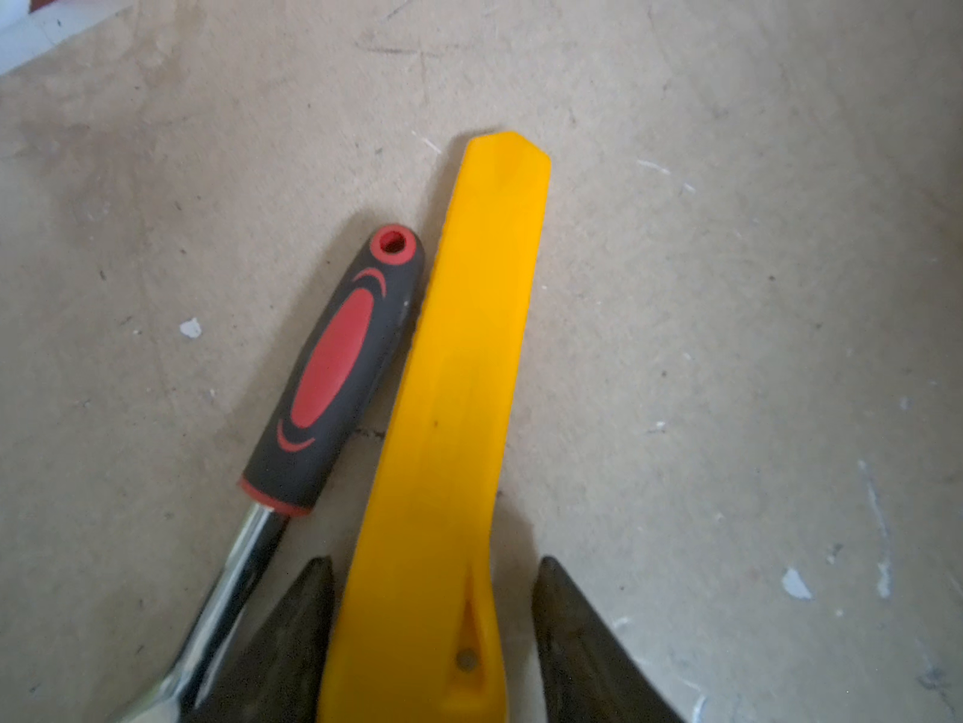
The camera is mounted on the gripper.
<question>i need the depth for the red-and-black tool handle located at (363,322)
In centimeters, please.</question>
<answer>9.1 cm</answer>
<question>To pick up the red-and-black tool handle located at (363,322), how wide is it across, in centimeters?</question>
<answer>1.8 cm</answer>
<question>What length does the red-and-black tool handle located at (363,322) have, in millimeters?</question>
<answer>65 mm</answer>
